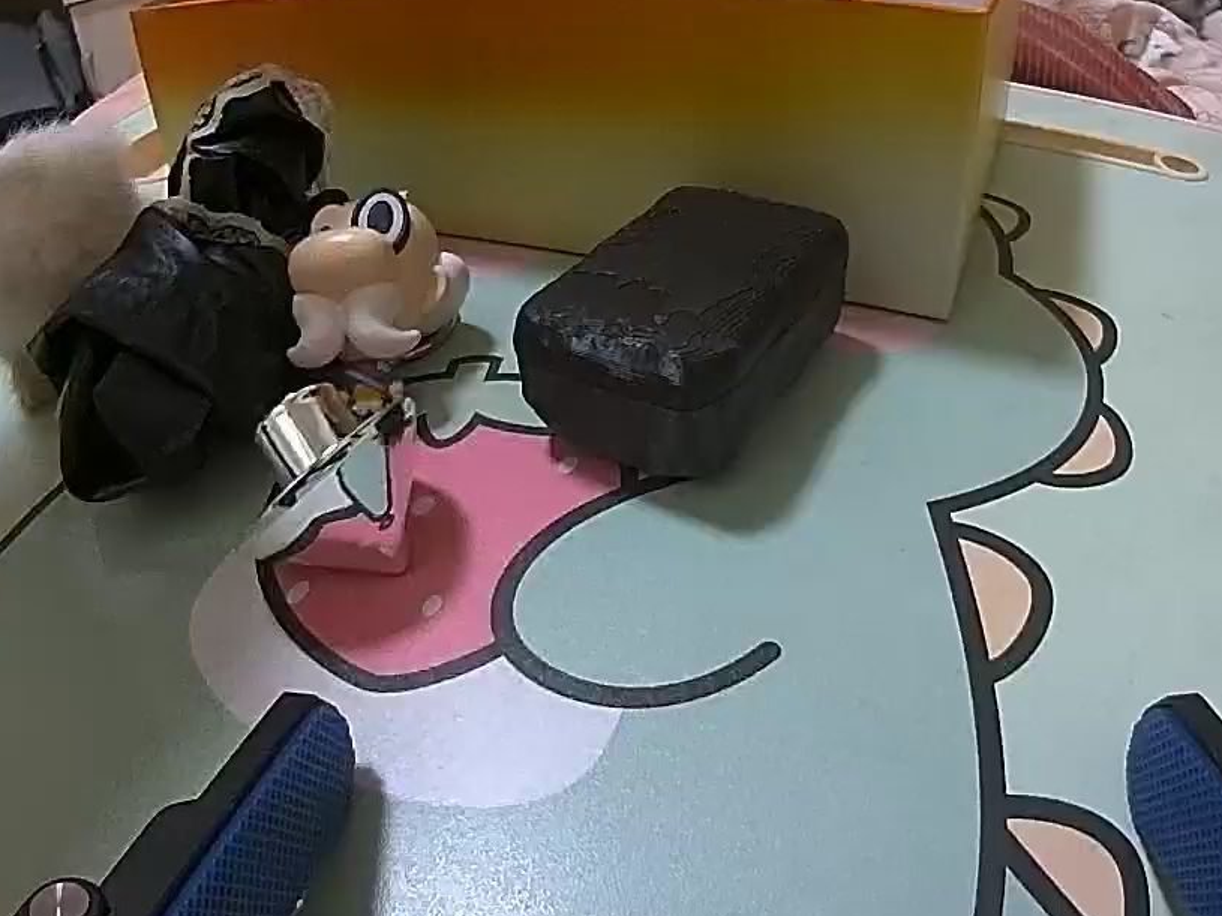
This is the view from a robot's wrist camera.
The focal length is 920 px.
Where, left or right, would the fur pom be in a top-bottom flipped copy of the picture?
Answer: left
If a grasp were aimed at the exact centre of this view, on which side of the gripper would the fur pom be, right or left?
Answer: left
